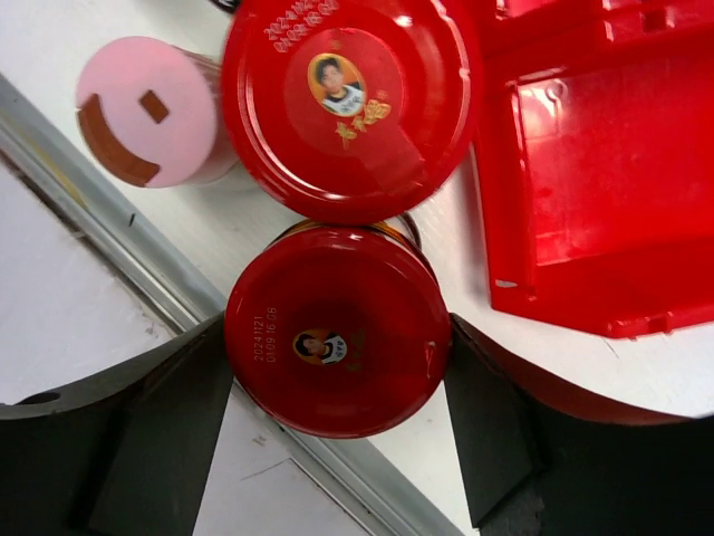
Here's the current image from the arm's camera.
Input: side-to-side offset of the pink-capped bottle from fingertips
A rough figure will do.
Output: Left by 6 cm.
Input: how far is the pink-capped bottle in front of gripper along the direction its pointing
A rough figure will do.
Output: Approx. 5 cm.
